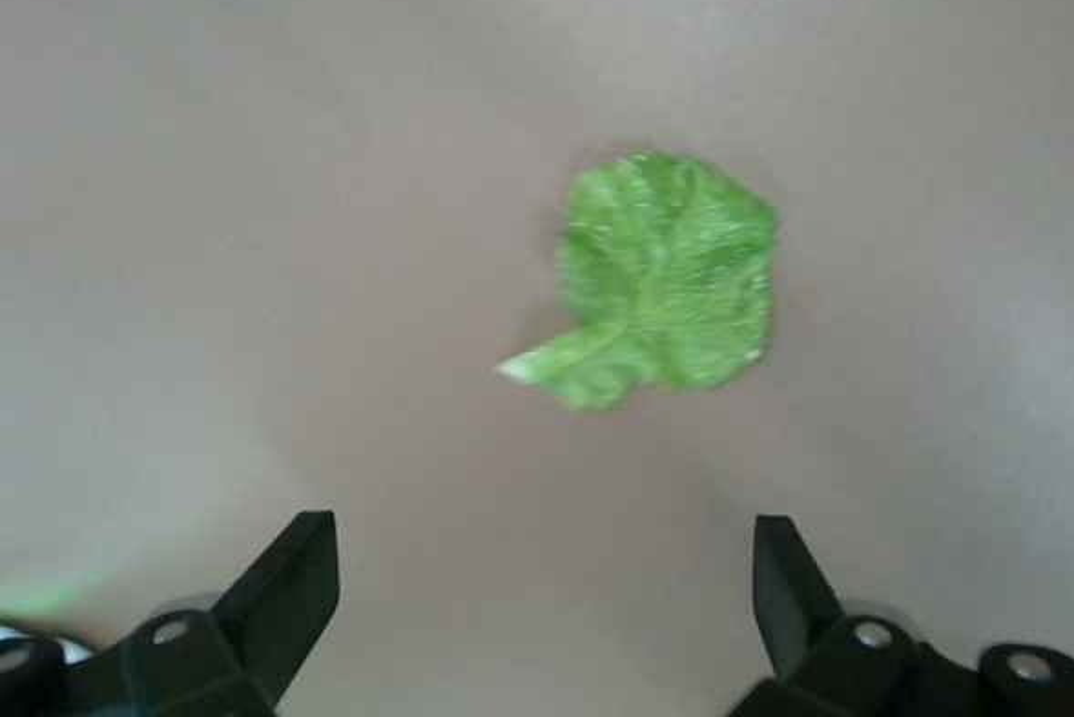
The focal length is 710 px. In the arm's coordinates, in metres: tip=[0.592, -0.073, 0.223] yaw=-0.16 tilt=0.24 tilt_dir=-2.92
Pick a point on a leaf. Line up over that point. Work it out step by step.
Leaf: at (659, 280)
Going straight down, the gripper lands at: (661, 331)
Gap right in the picture: about -0.001 m
Gap up in the picture: about 0.027 m
Picture right, in the arm's axes = (cos(yaw), sin(yaw)) = (cos(-0.16), sin(-0.16)) = (0.987, -0.159)
Picture up, in the arm's axes = (-sin(yaw), cos(yaw)) = (0.159, 0.987)
Move = gap right * picture right + gap up * picture up = -0.001 * (0.987, -0.159) + 0.027 * (0.159, 0.987) = (0.003, 0.027) m
New position = tip + move = (0.592, -0.073) + (0.003, 0.027) = (0.595, -0.046) m
Distance to move = sqrt(0.003^2 + 0.027^2) = 0.027 m
Lined up to begin with (within 0.02 m)? 0.027 >= 0.02, so no
